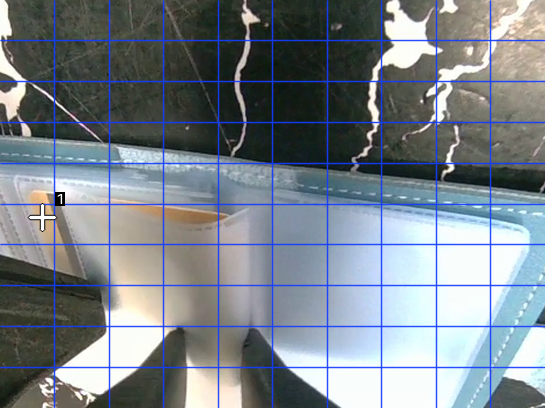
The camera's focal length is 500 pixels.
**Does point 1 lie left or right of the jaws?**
left

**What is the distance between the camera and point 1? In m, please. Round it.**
approximately 0.13 metres

